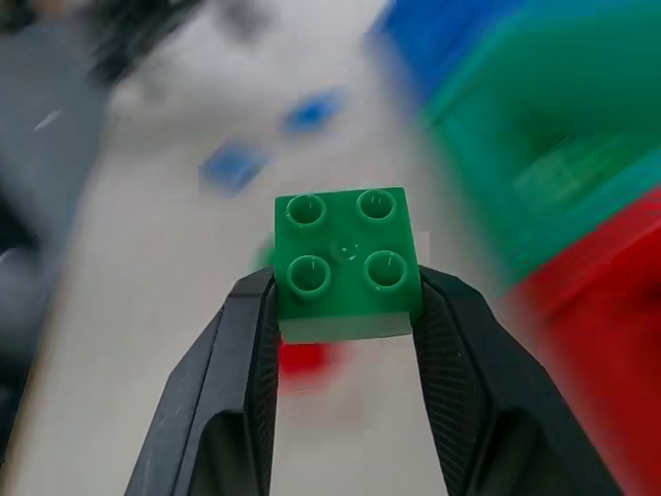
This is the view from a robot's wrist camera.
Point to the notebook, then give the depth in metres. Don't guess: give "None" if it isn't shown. None
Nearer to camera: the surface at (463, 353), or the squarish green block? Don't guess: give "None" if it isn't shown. surface at (463, 353)
